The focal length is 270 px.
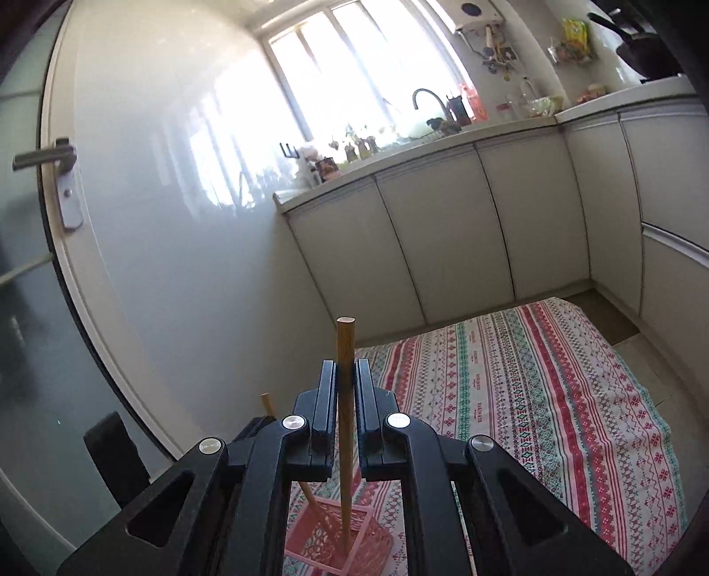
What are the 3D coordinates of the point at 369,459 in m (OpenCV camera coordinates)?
(0.007, 0.047, 0.070)

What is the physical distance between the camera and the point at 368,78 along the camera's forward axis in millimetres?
1280

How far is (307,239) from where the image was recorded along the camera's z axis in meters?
1.114

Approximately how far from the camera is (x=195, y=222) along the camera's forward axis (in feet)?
2.105

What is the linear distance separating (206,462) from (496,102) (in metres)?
1.736

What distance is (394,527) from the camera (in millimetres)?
244

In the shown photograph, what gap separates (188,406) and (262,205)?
0.762 metres

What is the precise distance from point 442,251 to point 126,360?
101.5 cm

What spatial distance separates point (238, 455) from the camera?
0.232 ft

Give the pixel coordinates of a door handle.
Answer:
(48,157)

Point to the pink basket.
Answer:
[368,545]

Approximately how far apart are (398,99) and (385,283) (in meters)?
1.169

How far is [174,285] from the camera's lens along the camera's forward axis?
54.5 cm

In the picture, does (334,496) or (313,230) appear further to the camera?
(313,230)

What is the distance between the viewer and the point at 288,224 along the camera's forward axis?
1.101 metres

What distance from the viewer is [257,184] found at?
0.955 meters

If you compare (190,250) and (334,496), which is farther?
(190,250)

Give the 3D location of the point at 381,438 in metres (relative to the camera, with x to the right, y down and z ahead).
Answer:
(0.011, 0.044, 0.078)

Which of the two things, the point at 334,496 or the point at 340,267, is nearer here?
the point at 334,496
